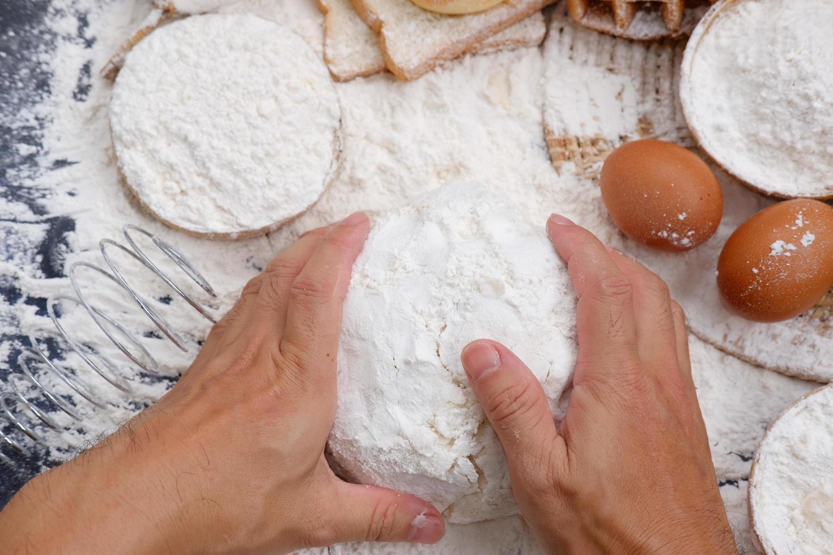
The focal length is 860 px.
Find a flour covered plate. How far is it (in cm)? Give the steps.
Location: (225, 124)
Opposite edges: (117, 81), (333, 169)
Apparent size = sqrt((333 - 117)^2 + (169 - 81)^2) = 233 px
Physical size ≈ 10.8 cm
Depth = focal length * physical size / apparent size = 860 * 10.8 / 233 = 39.9 cm
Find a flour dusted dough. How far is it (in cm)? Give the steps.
Location: (426, 335)
Opposite edges: (409, 490), (481, 188)
Apparent size = sqrt((481 - 409)^2 + (490 - 188)^2) = 310 px
Physical size ≈ 12.1 cm
Depth = focal length * physical size / apparent size = 860 * 12.1 / 310 = 33.6 cm
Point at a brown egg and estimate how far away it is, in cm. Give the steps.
Location: (661, 195)
Opposite edges: (604, 161), (716, 228)
Apparent size = sqrt((716 - 604)^2 + (228 - 161)^2) = 131 px
Physical size ≈ 5.6 cm
Depth = focal length * physical size / apparent size = 860 * 5.6 / 131 = 36.8 cm
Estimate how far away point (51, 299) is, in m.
0.392
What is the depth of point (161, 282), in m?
0.410
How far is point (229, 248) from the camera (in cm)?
41.5
